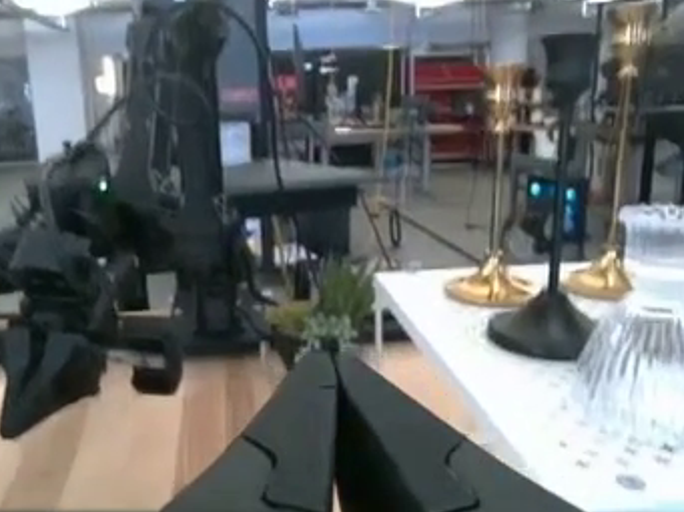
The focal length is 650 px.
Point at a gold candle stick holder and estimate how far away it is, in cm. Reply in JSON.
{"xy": [602, 284], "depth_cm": 44.9}
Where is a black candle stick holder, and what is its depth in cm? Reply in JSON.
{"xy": [540, 330], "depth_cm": 35.7}
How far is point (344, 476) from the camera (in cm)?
8.9
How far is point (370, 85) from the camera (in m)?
4.504
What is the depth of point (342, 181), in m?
1.212
